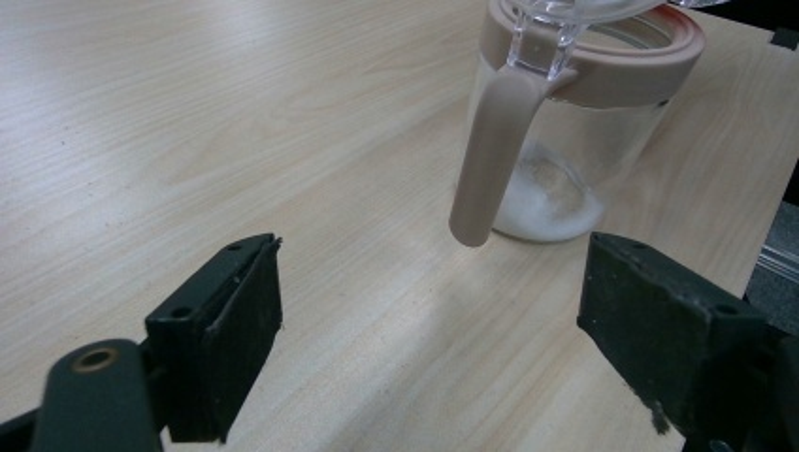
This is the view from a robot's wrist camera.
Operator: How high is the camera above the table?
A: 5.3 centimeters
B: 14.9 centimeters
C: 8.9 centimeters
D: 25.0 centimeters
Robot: B
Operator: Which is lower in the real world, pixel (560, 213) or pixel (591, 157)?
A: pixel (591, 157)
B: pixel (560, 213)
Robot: B
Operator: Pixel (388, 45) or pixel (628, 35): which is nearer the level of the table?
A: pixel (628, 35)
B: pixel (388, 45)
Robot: B
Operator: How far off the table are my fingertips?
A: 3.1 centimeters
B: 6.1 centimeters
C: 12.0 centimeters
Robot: B
